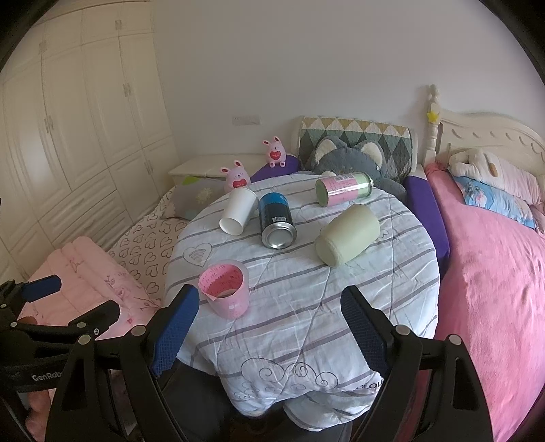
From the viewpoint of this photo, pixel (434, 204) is 66.0cm away.
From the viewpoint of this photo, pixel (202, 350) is 26.6cm away.
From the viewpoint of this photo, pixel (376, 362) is 6.6cm away.
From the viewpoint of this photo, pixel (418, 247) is 33.7cm away.
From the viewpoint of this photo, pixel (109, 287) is 64.0cm away.
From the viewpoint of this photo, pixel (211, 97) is 142.5cm away.
